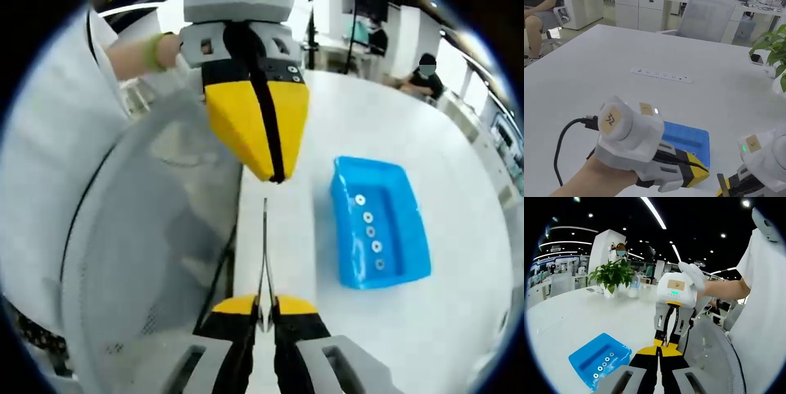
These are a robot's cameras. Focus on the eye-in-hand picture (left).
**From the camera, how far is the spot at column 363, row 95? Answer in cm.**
I'd estimate 41.1 cm.

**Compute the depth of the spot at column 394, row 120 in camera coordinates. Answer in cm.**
Estimated at 34.5 cm.

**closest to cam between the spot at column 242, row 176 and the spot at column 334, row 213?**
The spot at column 334, row 213, I think.

